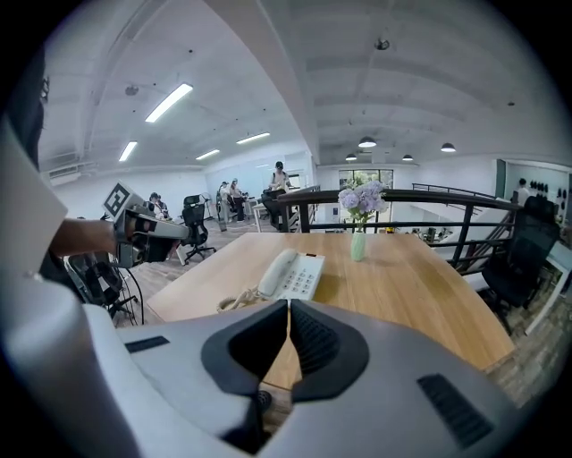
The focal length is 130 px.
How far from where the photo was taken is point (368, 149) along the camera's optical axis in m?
4.73

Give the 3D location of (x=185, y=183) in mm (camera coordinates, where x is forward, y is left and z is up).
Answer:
(4619, 4238, 2001)

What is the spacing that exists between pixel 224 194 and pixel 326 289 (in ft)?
17.55

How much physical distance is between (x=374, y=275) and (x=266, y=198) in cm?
215.3

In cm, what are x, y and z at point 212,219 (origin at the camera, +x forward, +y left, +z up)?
(568.9, 346.6, 57.8)

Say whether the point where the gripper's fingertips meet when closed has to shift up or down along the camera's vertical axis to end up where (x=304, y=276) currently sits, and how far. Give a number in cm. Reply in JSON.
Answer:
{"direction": "down", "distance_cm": 8.7}

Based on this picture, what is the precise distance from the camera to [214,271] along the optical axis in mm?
565

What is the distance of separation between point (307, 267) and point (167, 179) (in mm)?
6075

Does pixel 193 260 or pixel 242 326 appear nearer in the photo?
pixel 242 326

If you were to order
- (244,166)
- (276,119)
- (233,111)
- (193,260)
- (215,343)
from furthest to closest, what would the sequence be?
(244,166) → (276,119) → (233,111) → (193,260) → (215,343)

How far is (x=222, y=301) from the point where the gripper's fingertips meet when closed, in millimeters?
374

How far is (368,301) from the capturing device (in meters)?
0.33

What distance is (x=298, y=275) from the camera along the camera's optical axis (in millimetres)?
420

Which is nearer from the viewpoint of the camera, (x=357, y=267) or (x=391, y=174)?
(x=357, y=267)

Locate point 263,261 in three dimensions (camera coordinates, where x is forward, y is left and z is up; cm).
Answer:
(61.5, 11.6, -13.7)

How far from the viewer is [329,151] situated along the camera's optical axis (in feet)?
16.93

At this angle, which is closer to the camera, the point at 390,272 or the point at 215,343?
the point at 215,343

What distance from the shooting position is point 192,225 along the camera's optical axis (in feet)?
6.85

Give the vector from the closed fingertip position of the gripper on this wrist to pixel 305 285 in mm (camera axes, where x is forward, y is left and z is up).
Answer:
(273, -57, -104)

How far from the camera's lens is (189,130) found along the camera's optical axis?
3.12m

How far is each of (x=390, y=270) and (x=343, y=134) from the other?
5.45 metres

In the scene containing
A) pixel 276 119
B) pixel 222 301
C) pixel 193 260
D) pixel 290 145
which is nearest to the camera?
pixel 222 301

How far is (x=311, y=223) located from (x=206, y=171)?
658.1 cm

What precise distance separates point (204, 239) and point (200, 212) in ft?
1.67

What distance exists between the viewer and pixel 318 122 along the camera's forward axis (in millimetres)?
3602

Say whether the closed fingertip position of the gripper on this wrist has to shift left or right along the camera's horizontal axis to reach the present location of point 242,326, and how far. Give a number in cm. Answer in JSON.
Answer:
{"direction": "left", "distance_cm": 1.8}

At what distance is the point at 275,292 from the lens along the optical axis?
38.0 centimetres
